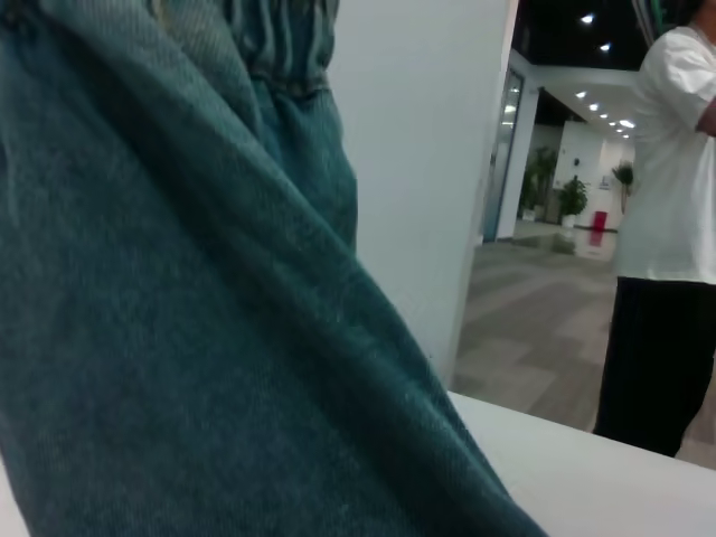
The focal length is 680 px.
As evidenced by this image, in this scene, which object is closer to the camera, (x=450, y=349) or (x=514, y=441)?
(x=514, y=441)

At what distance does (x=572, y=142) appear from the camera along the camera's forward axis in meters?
5.14

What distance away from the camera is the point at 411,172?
25.78 inches

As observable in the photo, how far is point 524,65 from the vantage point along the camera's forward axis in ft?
15.68

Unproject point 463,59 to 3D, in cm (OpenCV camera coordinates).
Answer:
(10.4, -19.5, 62.8)

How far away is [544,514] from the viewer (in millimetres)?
421

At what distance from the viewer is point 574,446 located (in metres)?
0.54

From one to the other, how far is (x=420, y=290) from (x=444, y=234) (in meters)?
0.06

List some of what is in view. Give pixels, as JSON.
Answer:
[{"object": "ruffled waist", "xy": [285, 46]}]

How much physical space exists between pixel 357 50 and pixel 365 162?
0.11 meters

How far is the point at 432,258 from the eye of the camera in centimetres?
65.4

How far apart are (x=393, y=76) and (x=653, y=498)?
1.384ft

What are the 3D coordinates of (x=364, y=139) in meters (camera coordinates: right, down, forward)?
(0.013, -0.131, 0.670)

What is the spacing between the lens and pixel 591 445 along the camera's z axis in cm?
54.3

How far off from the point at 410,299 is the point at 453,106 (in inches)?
7.35

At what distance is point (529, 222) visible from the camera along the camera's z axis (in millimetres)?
4844

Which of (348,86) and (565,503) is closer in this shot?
(565,503)

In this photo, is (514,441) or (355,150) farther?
(355,150)
